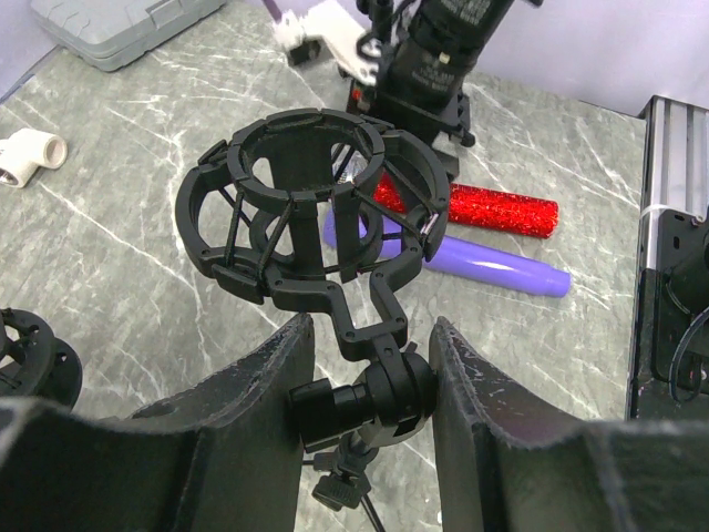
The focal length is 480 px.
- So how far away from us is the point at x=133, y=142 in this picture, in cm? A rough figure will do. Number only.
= 54
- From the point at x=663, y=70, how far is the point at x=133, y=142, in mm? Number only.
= 636
